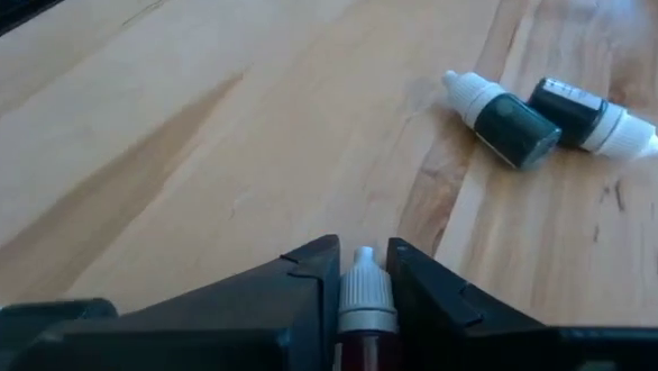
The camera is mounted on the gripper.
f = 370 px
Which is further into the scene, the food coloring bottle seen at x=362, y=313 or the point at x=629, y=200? Probably the point at x=629, y=200.
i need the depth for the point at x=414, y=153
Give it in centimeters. About 12.1 cm from the camera.
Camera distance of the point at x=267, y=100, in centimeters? Its depth is about 13.3 cm.
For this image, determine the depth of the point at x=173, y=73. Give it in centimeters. It's 14.0 cm away.
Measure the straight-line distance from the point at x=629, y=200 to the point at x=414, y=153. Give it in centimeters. Straight line: 6.8 cm.
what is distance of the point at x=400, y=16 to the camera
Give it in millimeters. 161 mm or so.
